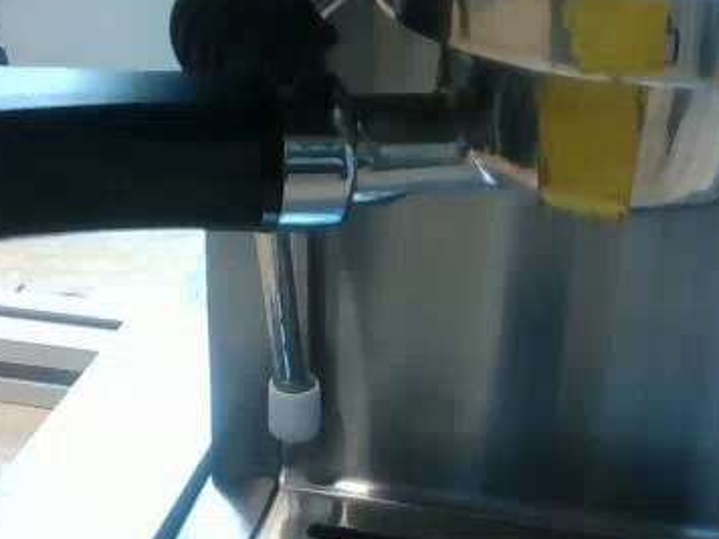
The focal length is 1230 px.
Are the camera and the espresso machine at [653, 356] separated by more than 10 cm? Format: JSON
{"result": true}
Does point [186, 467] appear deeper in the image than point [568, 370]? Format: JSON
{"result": true}
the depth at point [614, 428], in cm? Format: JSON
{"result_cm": 29}
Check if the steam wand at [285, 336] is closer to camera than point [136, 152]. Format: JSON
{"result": false}
